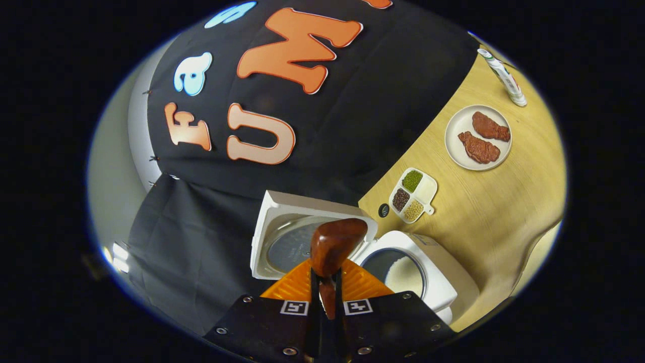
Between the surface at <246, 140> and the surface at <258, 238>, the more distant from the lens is the surface at <246, 140>.
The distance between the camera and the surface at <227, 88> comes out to 36.6cm.
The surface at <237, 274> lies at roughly 65.0cm from the camera.
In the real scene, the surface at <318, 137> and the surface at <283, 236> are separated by 40.2cm, point to point.
